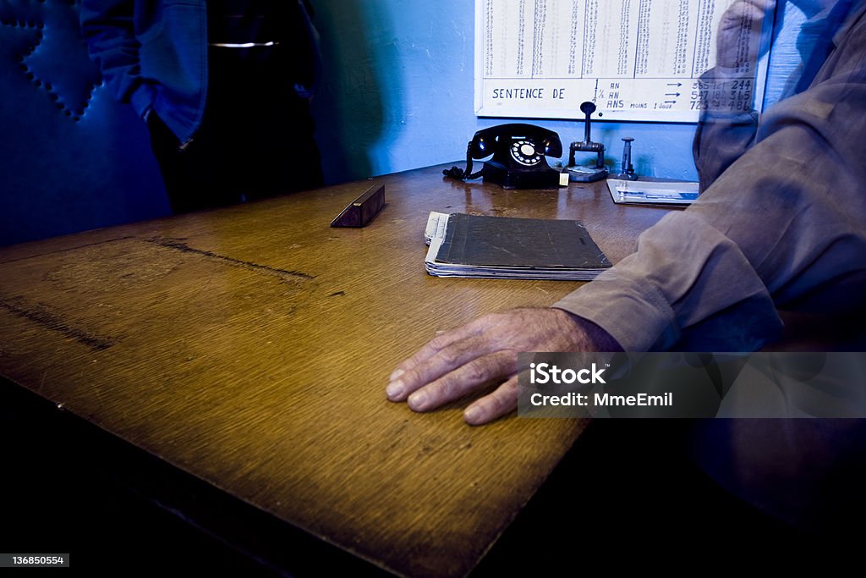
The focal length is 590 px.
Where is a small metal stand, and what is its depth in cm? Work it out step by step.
Position in the image: (586, 148)
Edges: (585, 182), (588, 101)
Size in pixels = √((588 − 585)² + (182 − 101)²) = 81 px
Physical size ≈ 19.0 cm
Depth = focal length × physical size ÷ size in pixels = 590 × 19.0 ÷ 81 = 138.4 cm
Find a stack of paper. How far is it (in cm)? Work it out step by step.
Position in the image: (511, 249)
Edges: (426, 239), (606, 257)
Size in pixels = √((606 − 426)² + (257 − 239)²) = 181 px
Physical size ≈ 26.1 cm
Depth = focal length × physical size ÷ size in pixels = 590 × 26.1 ÷ 181 = 85.1 cm
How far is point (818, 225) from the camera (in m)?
0.586
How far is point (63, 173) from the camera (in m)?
1.426
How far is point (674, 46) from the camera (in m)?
1.360
